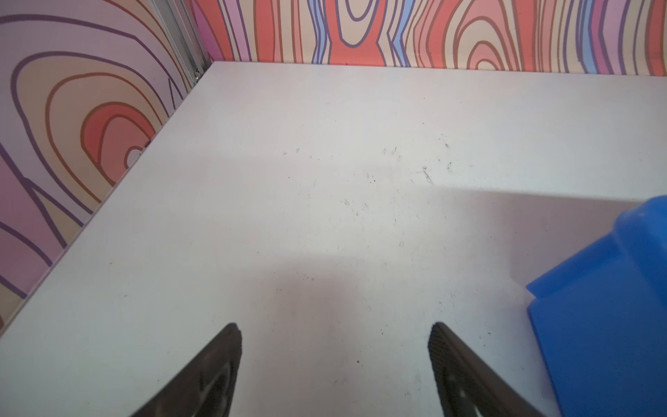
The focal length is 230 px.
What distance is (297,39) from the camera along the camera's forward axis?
0.380 m

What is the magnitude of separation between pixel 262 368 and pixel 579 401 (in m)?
0.172

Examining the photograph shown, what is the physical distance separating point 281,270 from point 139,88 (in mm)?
333

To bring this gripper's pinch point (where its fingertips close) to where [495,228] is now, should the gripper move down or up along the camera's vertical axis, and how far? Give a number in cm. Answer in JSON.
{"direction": "up", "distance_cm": 3.2}

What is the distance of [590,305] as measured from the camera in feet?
0.365

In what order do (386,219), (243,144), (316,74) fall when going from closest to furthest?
(386,219) → (243,144) → (316,74)

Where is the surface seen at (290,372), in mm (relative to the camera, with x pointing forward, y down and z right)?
(144, 97, -28)

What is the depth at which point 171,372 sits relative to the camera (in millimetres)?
145

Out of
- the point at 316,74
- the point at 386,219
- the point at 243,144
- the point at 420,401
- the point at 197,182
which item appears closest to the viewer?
the point at 420,401

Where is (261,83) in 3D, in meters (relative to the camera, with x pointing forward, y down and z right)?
(0.335, -0.162, -0.106)

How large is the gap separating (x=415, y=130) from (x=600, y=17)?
1.064 feet

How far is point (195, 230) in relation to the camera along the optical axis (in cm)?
20.2

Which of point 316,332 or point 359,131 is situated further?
point 359,131

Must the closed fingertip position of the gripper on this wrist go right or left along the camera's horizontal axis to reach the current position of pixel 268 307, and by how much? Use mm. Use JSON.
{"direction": "left", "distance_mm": 47}

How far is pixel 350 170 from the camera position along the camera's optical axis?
238mm

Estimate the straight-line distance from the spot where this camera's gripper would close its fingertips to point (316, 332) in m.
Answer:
0.069

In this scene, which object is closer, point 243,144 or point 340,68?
point 243,144

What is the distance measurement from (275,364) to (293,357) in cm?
1.1

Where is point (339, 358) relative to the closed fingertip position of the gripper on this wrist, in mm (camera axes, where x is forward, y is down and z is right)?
(54, 40, 3)

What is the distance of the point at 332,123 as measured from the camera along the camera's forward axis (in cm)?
28.2

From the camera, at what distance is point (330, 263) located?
0.600 feet

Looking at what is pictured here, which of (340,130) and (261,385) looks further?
(340,130)

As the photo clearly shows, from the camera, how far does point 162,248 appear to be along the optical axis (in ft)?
0.632

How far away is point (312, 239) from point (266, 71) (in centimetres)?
28.6

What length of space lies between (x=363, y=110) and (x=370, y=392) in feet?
0.876

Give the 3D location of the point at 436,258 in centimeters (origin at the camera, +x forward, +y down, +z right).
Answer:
(18.4, 3.9, 7.9)

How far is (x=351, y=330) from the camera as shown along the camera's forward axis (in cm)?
15.6
